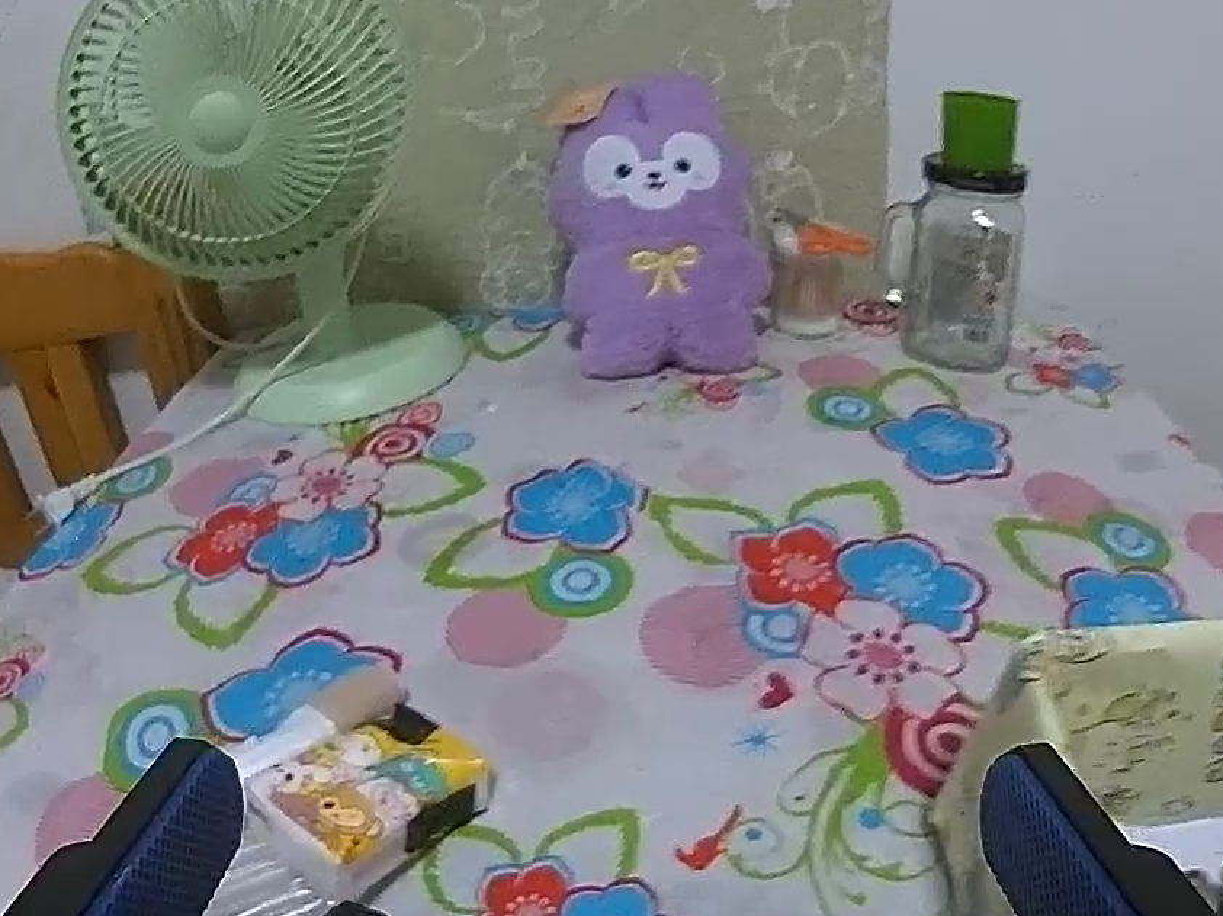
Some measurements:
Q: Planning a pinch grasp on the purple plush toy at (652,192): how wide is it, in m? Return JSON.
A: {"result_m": 0.124}
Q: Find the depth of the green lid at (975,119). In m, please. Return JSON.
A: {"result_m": 0.507}
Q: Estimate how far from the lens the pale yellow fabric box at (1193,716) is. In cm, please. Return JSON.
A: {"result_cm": 22.6}
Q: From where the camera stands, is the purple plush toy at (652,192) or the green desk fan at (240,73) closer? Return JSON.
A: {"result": "green desk fan"}
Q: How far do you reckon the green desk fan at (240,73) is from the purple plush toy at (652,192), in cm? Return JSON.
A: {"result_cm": 27.8}
